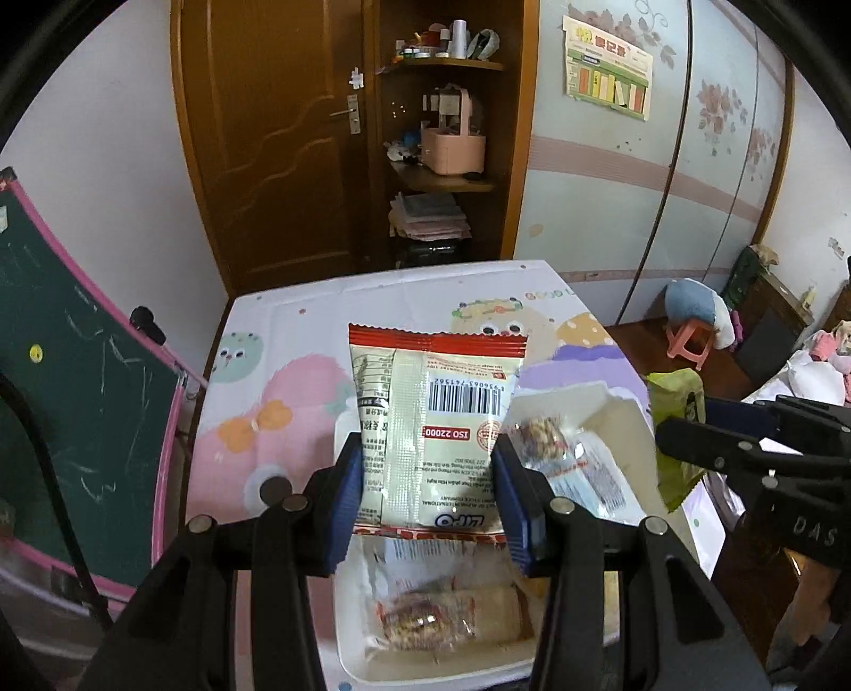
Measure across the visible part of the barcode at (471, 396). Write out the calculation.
Physical size ≈ 2.5 cm
Edges: (430, 394), (500, 399)
Size in the image = √((500 - 430)² + (399 - 394)²) = 70 px
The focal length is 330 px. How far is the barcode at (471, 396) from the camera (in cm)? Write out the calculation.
Distance = focal length × physical size / size in the image = 330 × 2.5 / 70 = 11.8 cm
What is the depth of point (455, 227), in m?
1.213
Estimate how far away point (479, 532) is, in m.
0.104
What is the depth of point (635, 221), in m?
1.054
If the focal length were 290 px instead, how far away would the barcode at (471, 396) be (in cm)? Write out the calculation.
Distance = focal length × physical size / size in the image = 290 × 2.5 / 70 = 10.4 cm
